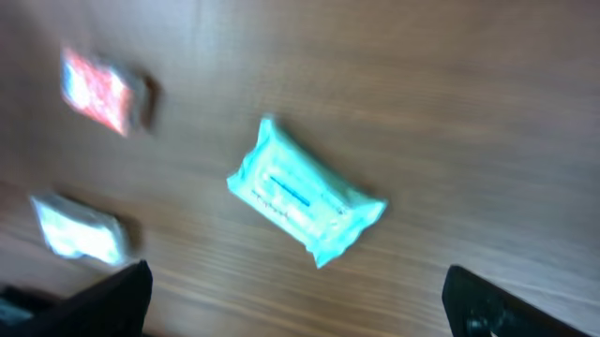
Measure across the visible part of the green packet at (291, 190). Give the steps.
True size ≈ 12.6 cm
Endpoints: (244, 156), (356, 237)
Apparent size = sqrt((356 - 244)^2 + (237 - 156)^2) = 138 px
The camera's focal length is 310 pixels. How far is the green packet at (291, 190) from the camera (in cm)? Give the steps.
Distance from the camera = focal length * true size / apparent size = 310 * 12.6 / 138 = 28.3 cm
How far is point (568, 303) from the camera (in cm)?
27.0
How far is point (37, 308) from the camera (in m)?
0.464
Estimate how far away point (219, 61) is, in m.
0.278
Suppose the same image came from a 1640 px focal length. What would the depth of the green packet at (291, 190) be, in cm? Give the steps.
Distance from the camera = focal length * true size / apparent size = 1640 * 12.6 / 138 = 149.7 cm
